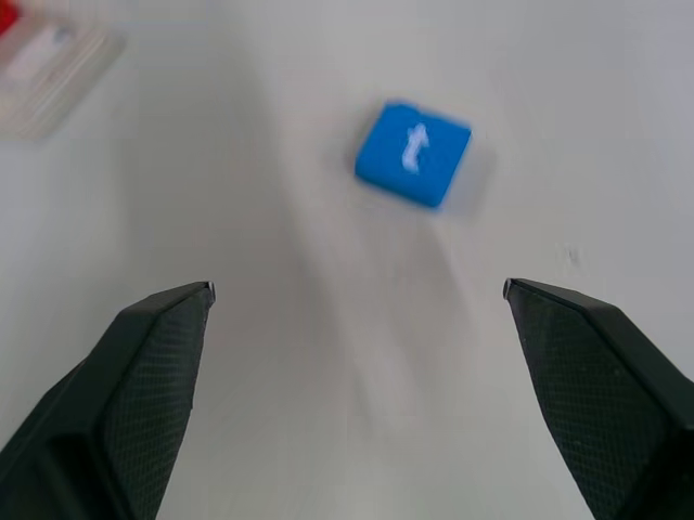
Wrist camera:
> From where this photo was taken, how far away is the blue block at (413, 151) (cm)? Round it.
16 cm.
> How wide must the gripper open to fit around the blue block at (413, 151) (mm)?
35 mm.
